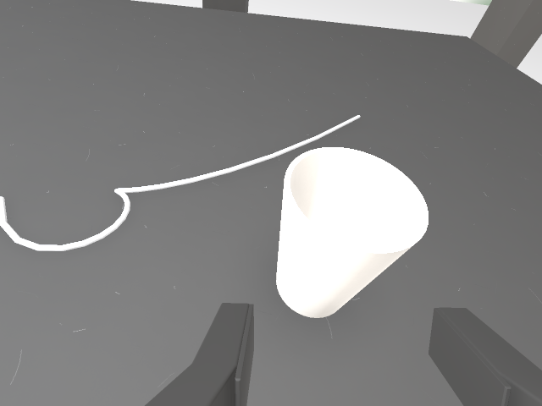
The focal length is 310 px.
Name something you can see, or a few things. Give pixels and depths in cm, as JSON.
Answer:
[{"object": "cup", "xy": [349, 213], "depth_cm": 20.7}]

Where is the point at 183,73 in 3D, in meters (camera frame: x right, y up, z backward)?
(-0.120, 0.177, -0.419)

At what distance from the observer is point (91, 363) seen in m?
0.17

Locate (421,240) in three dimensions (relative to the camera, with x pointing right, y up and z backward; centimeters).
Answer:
(13.3, -3.3, -27.2)

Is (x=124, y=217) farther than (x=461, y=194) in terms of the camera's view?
No

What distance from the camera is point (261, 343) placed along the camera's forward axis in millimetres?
192

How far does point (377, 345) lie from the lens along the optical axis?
0.20 meters

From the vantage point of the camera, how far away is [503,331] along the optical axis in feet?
0.73

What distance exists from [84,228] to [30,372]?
0.10 meters

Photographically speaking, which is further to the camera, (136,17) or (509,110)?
(136,17)

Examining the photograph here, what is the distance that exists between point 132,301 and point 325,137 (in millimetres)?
265

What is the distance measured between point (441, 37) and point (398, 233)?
0.76 metres

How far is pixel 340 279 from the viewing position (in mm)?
156

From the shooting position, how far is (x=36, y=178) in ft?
0.84

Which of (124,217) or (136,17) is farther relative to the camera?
(136,17)

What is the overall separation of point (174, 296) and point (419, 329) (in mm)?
171

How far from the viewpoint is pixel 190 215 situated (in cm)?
25.4

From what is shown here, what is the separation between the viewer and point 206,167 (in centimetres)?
29.7
